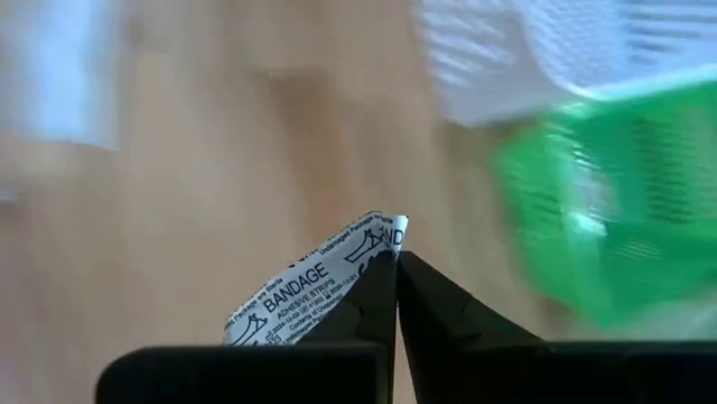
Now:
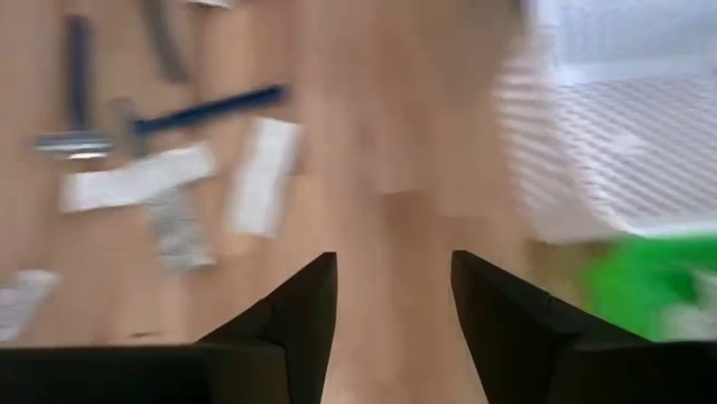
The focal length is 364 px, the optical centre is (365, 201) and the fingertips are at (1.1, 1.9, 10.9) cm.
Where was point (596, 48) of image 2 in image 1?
out of view
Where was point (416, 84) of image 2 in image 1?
out of view
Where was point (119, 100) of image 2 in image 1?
out of view
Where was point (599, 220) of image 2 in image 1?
[549, 78]
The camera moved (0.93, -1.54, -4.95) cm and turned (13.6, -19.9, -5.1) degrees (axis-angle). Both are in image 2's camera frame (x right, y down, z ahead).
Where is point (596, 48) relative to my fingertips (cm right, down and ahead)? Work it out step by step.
Match in image 1: out of view, so can't triangulate
Depth: about 25.4 cm
Right of the camera: about 16.4 cm
Down from the camera: about -10.8 cm
Offset = (right, down, depth) - fingertips = (16.4, -10.8, 25.4) - (1.1, 1.9, 10.9) = (15.3, -12.7, 14.5) cm
If I closed now, would that point be between the fingertips? no
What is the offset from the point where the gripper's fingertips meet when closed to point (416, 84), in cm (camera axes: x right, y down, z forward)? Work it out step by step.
Match in image 1: out of view, so can't triangulate
Depth: about 27.4 cm
Right of the camera = (x - centre x) * depth / focal length = (416 - 365) * 27.4 / 364 = 3.8 cm
Down from the camera = (y - centre y) * depth / focal length = (84 - 201) * 27.4 / 364 = -8.8 cm
Offset = (right, down, depth) - fingertips = (3.8, -8.8, 27.4) - (1.1, 1.9, 10.9) = (2.7, -10.7, 16.5) cm
If I closed now, would that point be between the fingertips? no
